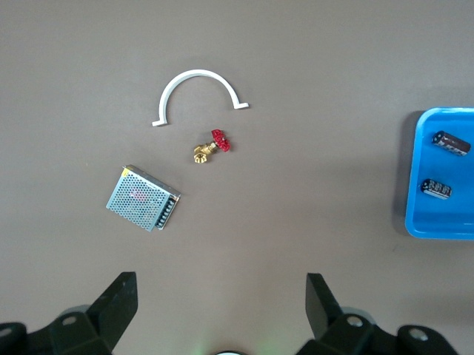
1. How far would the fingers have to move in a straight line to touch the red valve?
About 0.427 m.
